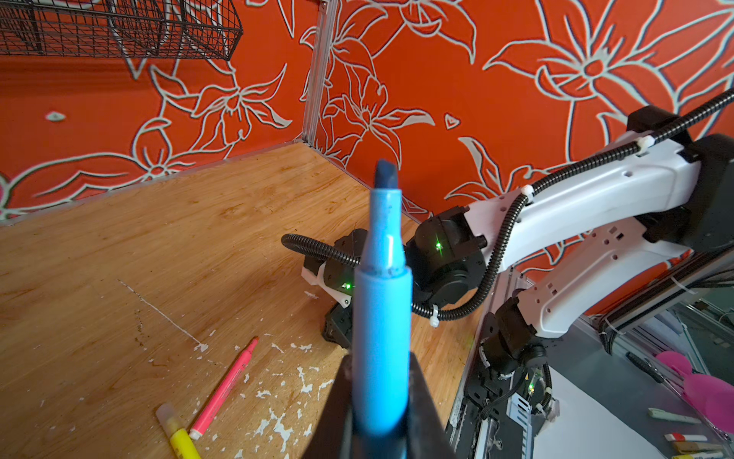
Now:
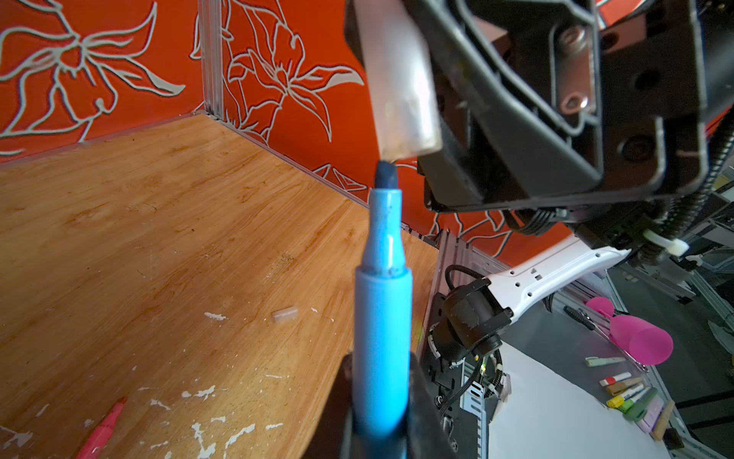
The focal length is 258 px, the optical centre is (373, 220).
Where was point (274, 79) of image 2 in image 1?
[359, 118]
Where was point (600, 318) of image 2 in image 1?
[673, 374]
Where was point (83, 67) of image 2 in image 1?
[237, 108]
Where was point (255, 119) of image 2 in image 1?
[339, 147]
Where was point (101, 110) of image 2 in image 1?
[240, 137]
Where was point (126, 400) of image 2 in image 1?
[258, 339]
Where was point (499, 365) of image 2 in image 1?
[548, 388]
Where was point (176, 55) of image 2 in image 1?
[291, 99]
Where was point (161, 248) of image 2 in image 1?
[276, 240]
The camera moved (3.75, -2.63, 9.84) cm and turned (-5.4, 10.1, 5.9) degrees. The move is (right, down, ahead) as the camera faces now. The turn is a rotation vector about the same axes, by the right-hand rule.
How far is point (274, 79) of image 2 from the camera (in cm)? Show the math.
Match in image 1: (359, 118)
Lens distortion: small, but non-square pixels can throw off triangulation
Depth ~ 65.4 cm
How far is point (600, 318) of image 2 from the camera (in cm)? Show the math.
Match in image 1: (673, 374)
Lens distortion: small, but non-square pixels can throw off triangulation
Depth ~ 67.4 cm
